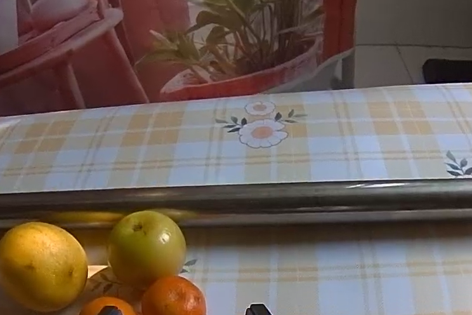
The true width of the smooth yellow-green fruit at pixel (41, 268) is 2 inches.
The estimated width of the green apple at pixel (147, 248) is 2 inches.
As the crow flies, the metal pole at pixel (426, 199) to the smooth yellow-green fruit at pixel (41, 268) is 9 inches.
